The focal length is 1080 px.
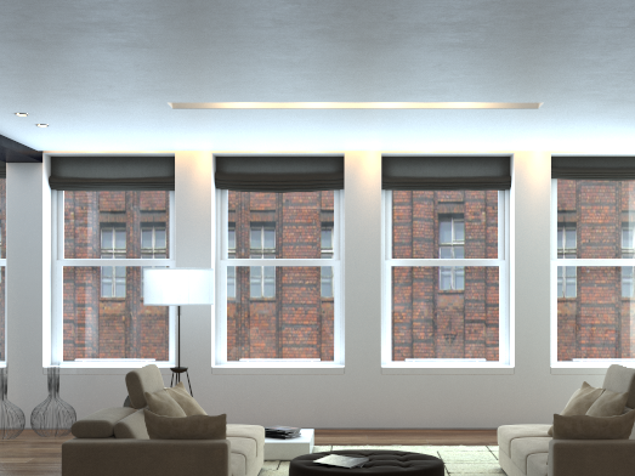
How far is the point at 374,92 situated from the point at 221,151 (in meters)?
3.90

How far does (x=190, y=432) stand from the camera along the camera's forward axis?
655 cm

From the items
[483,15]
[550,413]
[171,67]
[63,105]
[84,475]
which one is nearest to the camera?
[483,15]

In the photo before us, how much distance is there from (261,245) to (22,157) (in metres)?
2.71

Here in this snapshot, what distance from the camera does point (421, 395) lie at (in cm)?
1159

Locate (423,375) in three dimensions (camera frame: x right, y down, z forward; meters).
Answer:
(1.15, 1.50, 11.59)

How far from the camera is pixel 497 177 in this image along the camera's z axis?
39.1 feet

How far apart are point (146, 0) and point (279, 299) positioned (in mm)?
6666

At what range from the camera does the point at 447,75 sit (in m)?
7.53

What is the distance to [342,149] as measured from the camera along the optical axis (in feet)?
37.6

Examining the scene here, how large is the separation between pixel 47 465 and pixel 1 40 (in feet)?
13.6

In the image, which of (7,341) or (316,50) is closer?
(316,50)

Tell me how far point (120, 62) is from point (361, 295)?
202 inches

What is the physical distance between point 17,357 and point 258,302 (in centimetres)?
267

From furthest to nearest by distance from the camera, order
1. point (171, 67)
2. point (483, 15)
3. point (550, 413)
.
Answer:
1. point (550, 413)
2. point (171, 67)
3. point (483, 15)

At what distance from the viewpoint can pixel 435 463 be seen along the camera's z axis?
23.1ft

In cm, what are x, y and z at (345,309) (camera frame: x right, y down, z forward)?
(30, 77, 1166)

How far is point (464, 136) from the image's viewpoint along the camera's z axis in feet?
34.3

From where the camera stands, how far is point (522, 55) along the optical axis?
6864mm

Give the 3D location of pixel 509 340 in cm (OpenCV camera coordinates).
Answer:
(214, 114, 1190)

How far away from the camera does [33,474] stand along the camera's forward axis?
28.9 ft

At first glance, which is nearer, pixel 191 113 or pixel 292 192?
pixel 191 113

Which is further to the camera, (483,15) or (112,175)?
(112,175)
